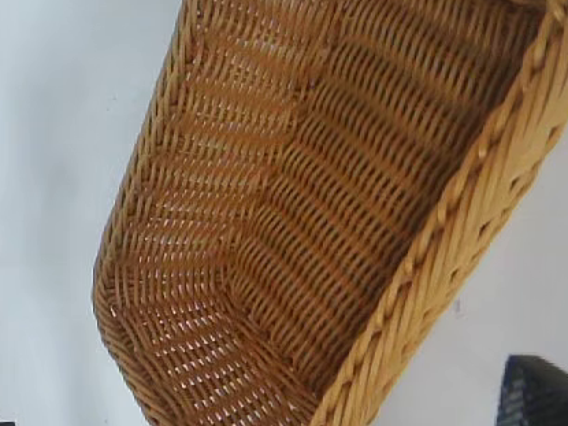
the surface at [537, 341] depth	29.6 cm
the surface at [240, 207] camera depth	40.1 cm
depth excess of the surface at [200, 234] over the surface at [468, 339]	8.6 cm
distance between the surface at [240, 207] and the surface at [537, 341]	17.5 cm
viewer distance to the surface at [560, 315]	29.0 cm
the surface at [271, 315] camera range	39.6 cm
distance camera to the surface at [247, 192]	39.6 cm
